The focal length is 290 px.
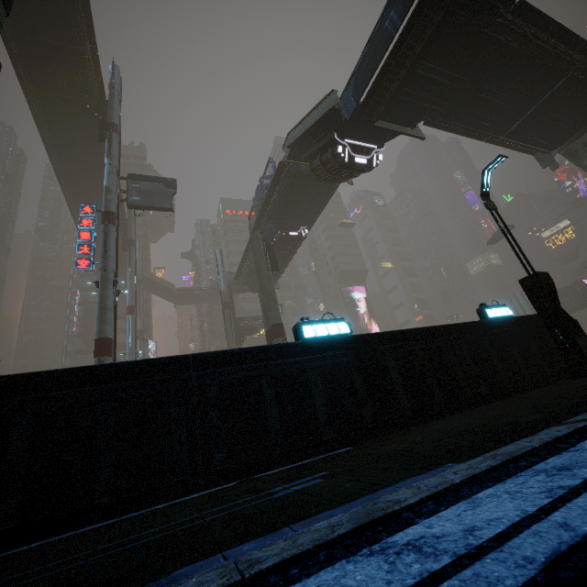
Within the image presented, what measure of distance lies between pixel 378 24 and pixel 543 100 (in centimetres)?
1169

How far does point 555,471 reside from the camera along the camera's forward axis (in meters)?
1.71

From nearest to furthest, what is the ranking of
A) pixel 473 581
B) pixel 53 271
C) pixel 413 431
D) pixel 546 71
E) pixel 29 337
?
pixel 473 581 → pixel 413 431 → pixel 546 71 → pixel 29 337 → pixel 53 271

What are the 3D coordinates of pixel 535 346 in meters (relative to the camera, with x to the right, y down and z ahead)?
(6.76, 1.48, 8.21)

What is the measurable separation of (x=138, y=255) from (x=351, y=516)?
57.9 meters

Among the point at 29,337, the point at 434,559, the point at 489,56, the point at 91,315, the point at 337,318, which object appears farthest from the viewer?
the point at 29,337

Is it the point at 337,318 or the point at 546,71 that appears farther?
the point at 546,71

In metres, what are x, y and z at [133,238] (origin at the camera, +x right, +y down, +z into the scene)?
(-19.82, -6.76, 36.34)

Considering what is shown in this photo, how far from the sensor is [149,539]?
2336 mm

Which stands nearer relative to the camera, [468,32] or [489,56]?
[468,32]

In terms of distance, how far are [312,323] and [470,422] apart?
3134 mm

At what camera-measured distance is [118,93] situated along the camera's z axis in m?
25.7

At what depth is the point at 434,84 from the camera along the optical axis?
47.8 feet

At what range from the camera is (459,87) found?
15.0 meters

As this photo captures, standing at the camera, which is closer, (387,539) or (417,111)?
(387,539)

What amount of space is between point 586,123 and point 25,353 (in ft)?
327

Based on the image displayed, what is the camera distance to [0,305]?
204 feet

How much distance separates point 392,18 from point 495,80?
727cm

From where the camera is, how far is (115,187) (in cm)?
2103

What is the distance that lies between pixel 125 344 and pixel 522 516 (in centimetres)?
6193

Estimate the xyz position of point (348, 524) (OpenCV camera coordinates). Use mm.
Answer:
(301, 1271, 1617)

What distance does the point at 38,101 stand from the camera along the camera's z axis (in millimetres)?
24484

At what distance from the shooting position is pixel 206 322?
201 feet
